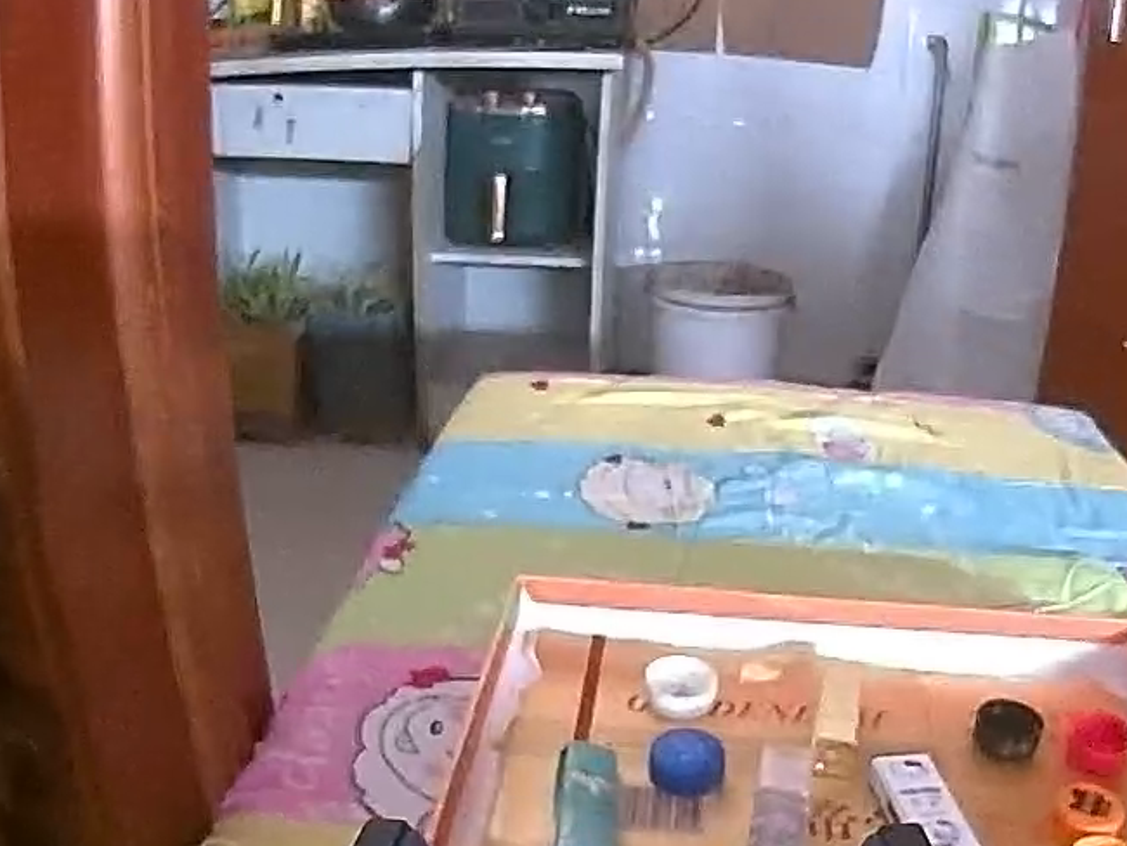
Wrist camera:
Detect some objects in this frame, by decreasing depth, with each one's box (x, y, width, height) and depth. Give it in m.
- white bucket: [650, 262, 144, 119], 1.910 m
- green rice cooker: [444, 90, 149, 160], 1.834 m
- white bottle cap: [643, 655, 77, 66], 0.462 m
- black bottle cap: [971, 699, 73, 66], 0.434 m
- blue bottle cap: [648, 728, 77, 69], 0.407 m
- orange bottle cap: [1056, 780, 69, 61], 0.386 m

